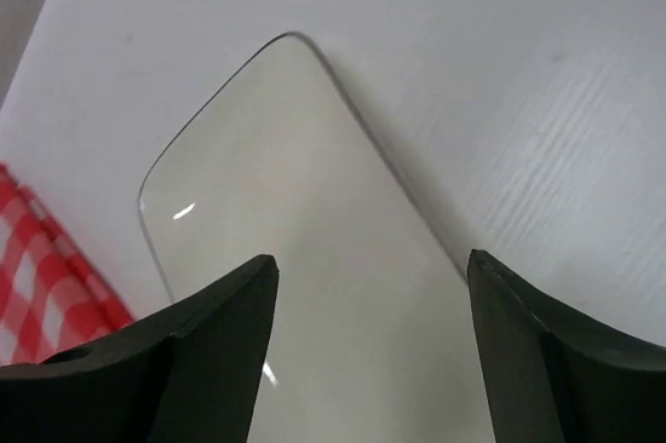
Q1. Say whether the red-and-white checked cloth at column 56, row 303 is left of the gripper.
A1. yes

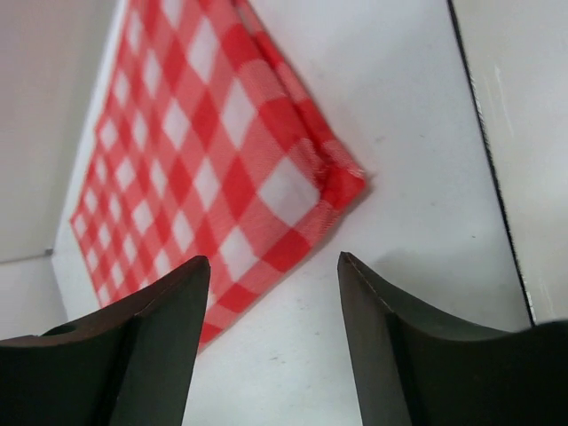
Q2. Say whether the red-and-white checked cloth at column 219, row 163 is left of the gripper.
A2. yes

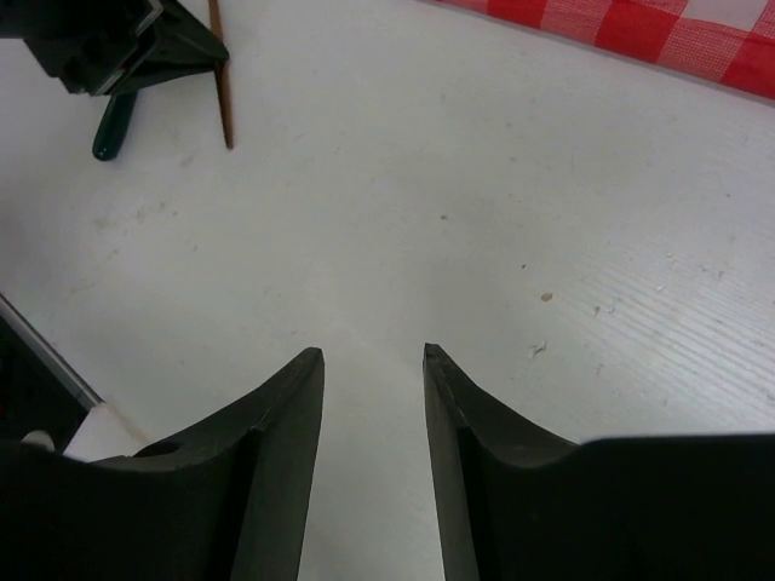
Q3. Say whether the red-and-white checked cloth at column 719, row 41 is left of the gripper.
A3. no

